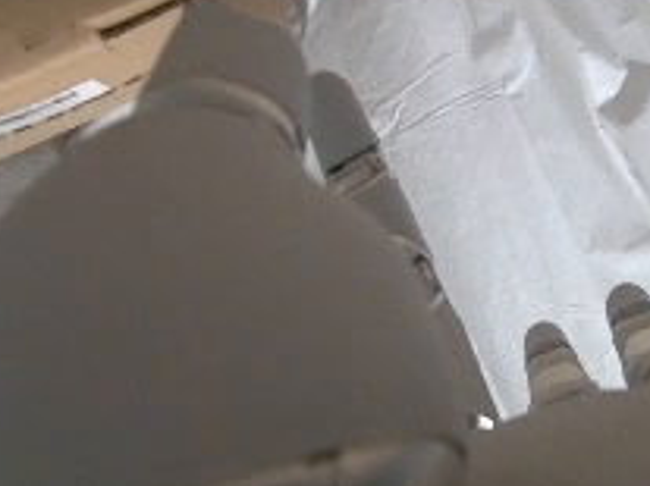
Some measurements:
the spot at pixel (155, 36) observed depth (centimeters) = 18.8
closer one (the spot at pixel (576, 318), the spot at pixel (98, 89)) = spot at pixel (98, 89)
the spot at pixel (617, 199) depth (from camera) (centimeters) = 75.1
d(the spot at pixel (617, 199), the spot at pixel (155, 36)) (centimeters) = 67.9
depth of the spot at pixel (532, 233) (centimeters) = 82.9
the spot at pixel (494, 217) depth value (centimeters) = 84.9
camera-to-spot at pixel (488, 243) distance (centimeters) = 86.6
